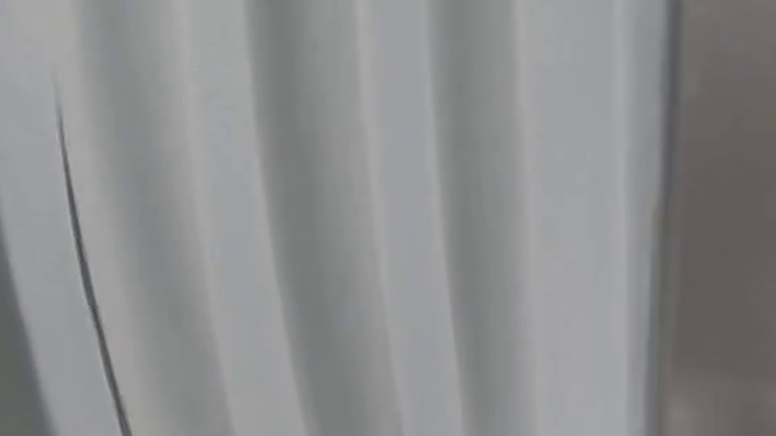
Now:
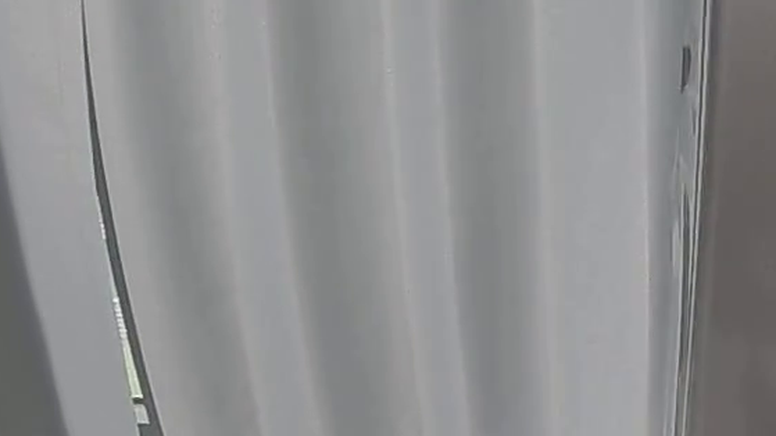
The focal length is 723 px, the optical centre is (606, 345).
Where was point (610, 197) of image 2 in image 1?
[593, 207]
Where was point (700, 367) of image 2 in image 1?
[666, 411]
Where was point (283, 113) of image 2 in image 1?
[254, 118]
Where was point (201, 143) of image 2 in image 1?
[171, 150]
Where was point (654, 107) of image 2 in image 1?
[639, 113]
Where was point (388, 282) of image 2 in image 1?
[363, 295]
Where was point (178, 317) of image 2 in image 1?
[148, 329]
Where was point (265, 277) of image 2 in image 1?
[237, 288]
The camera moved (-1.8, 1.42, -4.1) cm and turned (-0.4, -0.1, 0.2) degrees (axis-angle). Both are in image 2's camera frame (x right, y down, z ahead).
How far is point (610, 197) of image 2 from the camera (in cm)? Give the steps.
Same point in image 1: (593, 207)
Lens distortion: small
With the camera's turn undone = (593, 207) rotated by (0.4, 0.1, -0.2) degrees = (594, 202)
Parallax in x = 594 - 610 = -16 px
Pixels from centre = 594 - 606 = -12 px
Depth = (focal length · move right - pixels from centre · move ahead) / parallax = (723 · (-1.8) - (-12) · (-4.1)) / (-16) = (-1301.4 - 49.2) / (-16) = -1350.6 / (-16) = 84.4 cm
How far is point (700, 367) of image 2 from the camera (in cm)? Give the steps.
Same point in image 1: (666, 411)
Lens distortion: small
With the camera's turn undone = (666, 411) rotated by (0.4, 0.1, -0.2) degrees = (667, 406)
Parallax in y = 406 - 367 = 39 px
Pixels from centre = 406 - 345 = 61 px
Depth = (focal length · move down - pixels from centre · move ahead) / parallax = (723 · 1.42 - 61 · (-4.1)) / 39 = (1026.66 - (-250.1)) / 39 = 1276.76 / 39 = 32.7 cm
